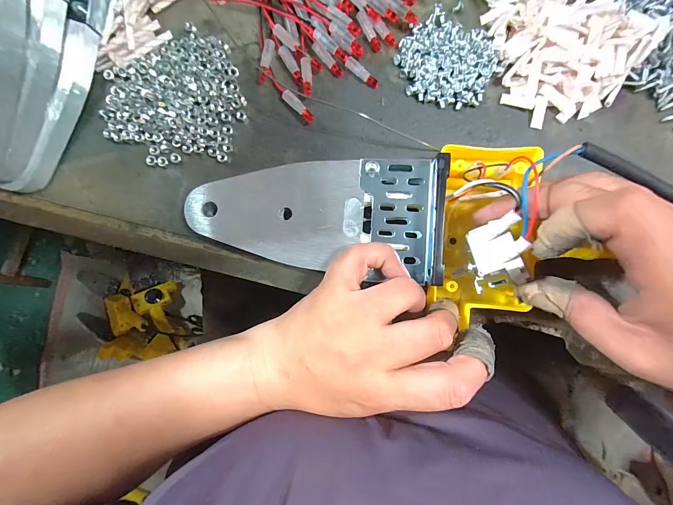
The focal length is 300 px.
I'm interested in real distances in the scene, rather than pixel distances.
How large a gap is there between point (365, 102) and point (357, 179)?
6.5 centimetres

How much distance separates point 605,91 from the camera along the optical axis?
0.676ft

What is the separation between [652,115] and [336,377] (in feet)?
0.922

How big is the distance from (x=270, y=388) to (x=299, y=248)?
8.9 cm

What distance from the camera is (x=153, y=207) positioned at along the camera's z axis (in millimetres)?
214

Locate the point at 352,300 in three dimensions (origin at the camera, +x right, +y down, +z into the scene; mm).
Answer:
(9, 27, 165)

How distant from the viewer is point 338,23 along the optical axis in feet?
0.664

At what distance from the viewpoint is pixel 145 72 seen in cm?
20.9

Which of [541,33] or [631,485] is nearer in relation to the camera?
[541,33]

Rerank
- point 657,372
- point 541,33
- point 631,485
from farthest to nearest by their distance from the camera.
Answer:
1. point 631,485
2. point 541,33
3. point 657,372

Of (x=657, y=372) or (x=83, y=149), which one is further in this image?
(x=83, y=149)

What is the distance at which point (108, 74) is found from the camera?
0.214 meters

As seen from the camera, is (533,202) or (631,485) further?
(631,485)

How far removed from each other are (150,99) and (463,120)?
8.53 inches

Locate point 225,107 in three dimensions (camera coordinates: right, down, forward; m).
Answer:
(-0.078, -0.101, 0.211)

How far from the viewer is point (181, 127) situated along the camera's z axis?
0.687 feet

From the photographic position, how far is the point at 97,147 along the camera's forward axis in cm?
21.4

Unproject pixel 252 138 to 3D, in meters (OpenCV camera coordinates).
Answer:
(-0.060, -0.080, 0.214)

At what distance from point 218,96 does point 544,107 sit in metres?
0.225

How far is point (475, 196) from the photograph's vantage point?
19.6 centimetres

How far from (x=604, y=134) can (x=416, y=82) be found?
13.8cm

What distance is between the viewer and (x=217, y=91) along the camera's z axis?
21.0cm

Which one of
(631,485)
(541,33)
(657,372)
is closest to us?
(657,372)
